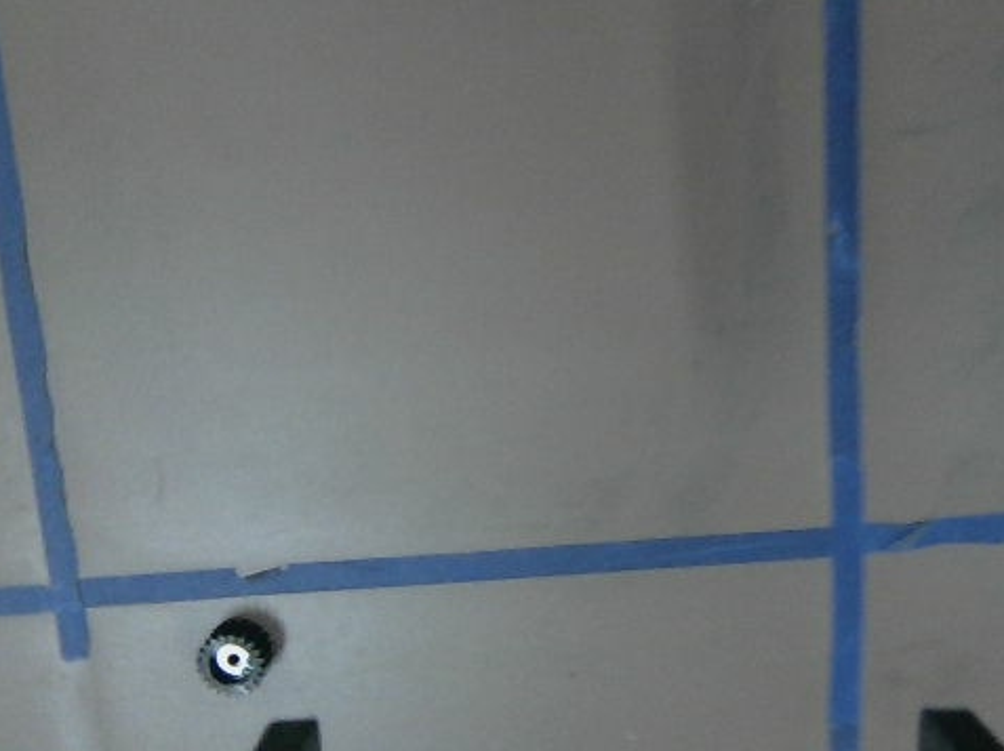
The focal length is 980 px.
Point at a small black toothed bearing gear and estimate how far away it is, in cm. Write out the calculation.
Location: (234, 659)
Endpoints: (208, 636), (264, 673)
Apparent size = √((264 - 208)² + (673 - 636)²) = 67 px
Real size ≈ 2.1 cm
Depth = focal length · real size / apparent size = 980 · 2.1 / 67 = 30.7 cm
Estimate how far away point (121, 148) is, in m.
0.28
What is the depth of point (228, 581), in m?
0.31
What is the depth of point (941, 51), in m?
0.28
